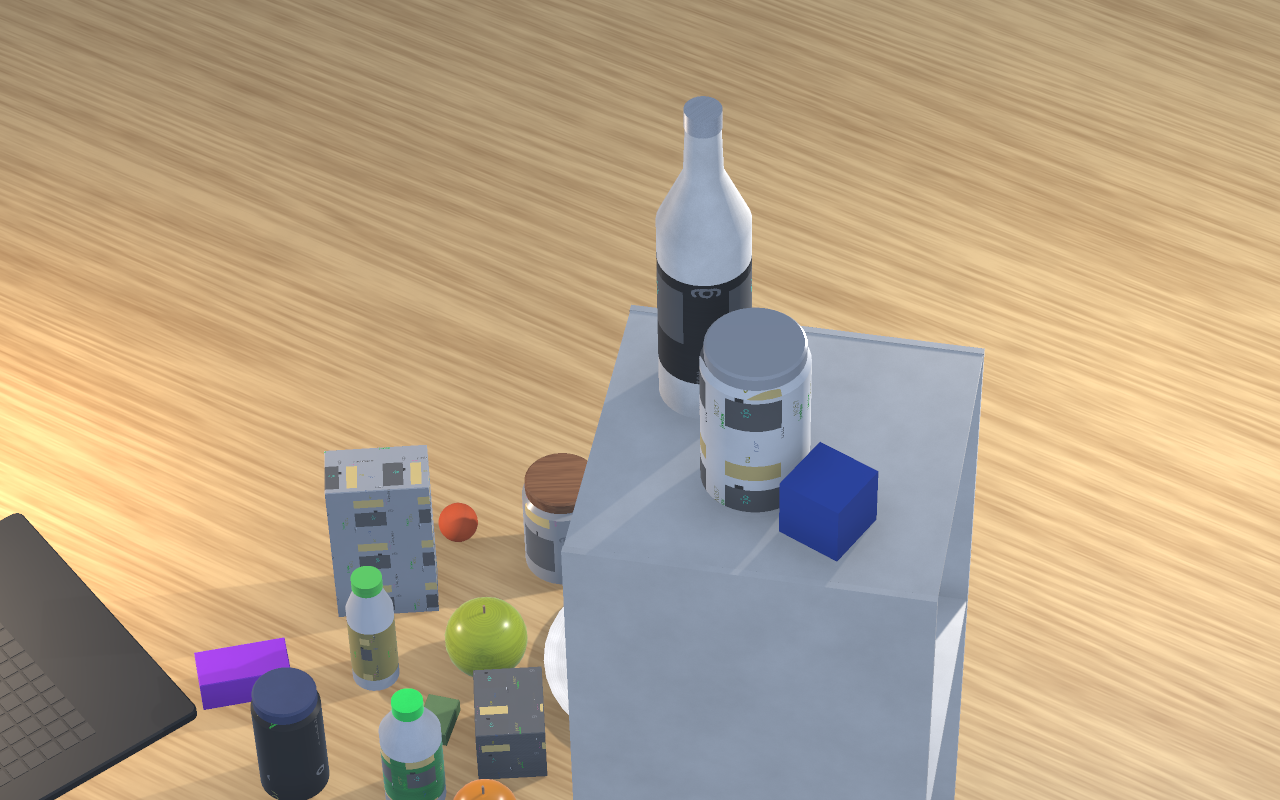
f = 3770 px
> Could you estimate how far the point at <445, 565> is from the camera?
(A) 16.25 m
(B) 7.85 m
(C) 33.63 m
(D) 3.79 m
(D) 3.79 m
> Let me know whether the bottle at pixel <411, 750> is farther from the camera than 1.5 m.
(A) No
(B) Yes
(B) Yes
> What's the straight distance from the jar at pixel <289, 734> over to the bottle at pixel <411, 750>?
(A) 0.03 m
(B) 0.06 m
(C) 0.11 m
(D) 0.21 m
(C) 0.11 m
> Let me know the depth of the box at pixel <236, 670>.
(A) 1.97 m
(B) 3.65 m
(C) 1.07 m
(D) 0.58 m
(B) 3.65 m
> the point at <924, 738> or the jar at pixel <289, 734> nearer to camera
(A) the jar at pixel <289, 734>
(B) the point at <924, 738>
(B) the point at <924, 738>
